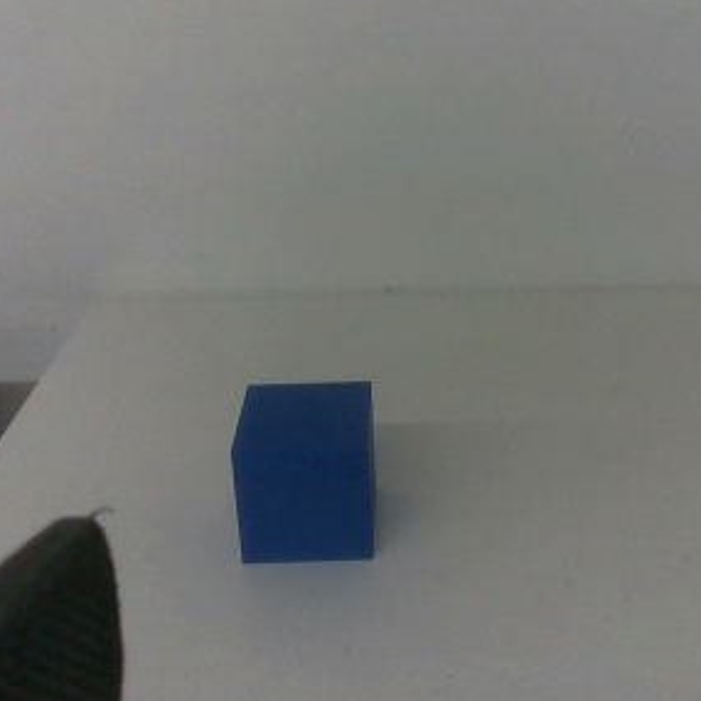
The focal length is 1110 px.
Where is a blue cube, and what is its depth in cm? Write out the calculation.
Location: (308, 471)
Edge pixels: (303, 384), (303, 562)
Size in pixels = 562 - 384 = 178 px
Physical size: about 6.9 cm
Depth = focal length * physical size / size in pixels = 1110 * 6.9 / 178 = 43.0 cm
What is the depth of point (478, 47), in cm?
58.8
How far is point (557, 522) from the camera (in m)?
0.447
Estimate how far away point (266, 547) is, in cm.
42.3
